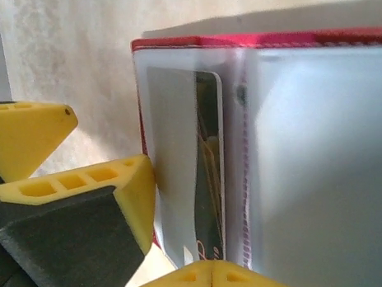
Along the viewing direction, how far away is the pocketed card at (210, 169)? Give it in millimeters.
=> 113 mm
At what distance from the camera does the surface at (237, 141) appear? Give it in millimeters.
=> 101 mm
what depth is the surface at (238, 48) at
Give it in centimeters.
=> 9.4 cm
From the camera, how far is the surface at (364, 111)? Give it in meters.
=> 0.071 m
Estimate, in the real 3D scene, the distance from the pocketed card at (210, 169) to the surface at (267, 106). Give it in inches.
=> 1.3 in
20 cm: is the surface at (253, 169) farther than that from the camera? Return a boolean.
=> false
